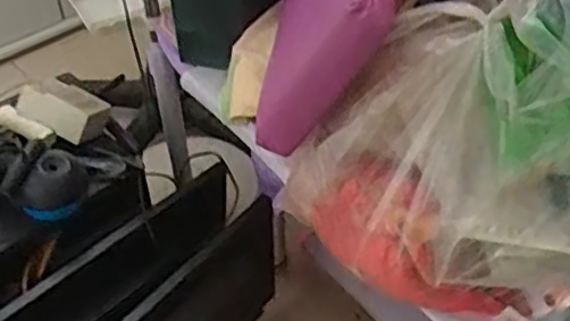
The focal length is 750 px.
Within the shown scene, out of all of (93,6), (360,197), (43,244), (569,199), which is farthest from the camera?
(93,6)

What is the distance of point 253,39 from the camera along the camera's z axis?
3.222 feet

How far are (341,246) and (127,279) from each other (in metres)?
0.496

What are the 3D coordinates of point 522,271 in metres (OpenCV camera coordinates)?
(0.231, 0.108, 0.728)

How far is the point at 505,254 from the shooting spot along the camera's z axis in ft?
2.330

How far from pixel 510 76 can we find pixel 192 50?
1.762 feet

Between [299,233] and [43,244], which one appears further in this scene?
[299,233]

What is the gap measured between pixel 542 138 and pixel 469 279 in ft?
0.508

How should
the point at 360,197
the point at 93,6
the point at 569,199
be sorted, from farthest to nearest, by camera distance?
the point at 93,6, the point at 360,197, the point at 569,199

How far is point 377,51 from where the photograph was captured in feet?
2.415

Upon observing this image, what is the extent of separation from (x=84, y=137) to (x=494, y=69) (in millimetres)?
720

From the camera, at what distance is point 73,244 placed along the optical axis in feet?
3.750

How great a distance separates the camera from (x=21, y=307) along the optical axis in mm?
1099

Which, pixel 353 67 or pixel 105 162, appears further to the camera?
pixel 105 162

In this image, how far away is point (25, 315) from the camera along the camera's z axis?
1.107 meters

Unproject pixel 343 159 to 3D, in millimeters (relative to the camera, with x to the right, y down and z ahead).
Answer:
(61, -1, 780)

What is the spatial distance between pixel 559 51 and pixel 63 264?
794 mm

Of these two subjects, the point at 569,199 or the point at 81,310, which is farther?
the point at 81,310

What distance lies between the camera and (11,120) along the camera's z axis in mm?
1169

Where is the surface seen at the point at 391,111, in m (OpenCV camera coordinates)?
(0.107, -0.049, 0.752)

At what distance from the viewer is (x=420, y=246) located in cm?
73.3

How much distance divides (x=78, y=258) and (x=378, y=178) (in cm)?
56.1

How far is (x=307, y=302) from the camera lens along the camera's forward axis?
143.6 cm
